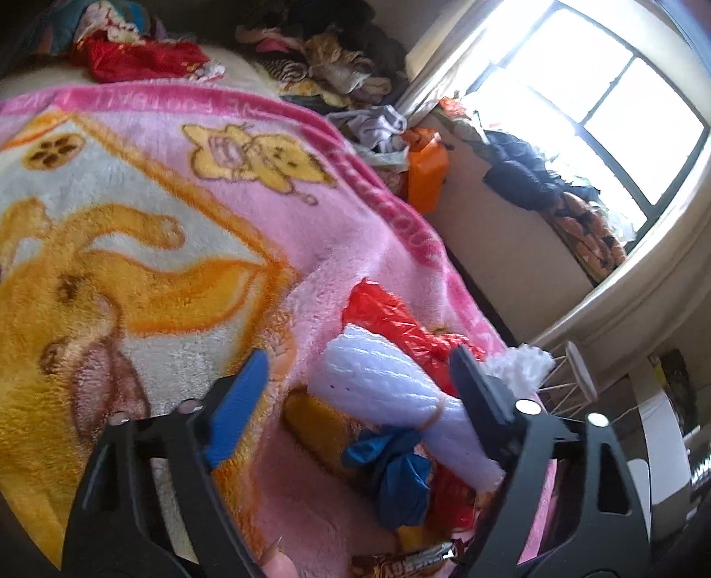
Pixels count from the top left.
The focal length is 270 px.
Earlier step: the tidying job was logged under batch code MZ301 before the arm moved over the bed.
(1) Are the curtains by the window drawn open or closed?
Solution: The curtains are drawn open, letting daylight in.
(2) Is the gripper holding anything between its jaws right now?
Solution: Nothing, the jaws are open
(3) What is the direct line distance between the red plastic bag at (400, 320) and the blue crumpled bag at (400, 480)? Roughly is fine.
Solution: 11cm.
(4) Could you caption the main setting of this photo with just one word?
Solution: Bedroom
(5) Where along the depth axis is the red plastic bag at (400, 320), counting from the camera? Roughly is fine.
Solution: 19cm.
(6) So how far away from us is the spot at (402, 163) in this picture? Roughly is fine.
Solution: 119cm.
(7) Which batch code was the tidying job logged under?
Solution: The tidying job was logged under batch code MZ301.
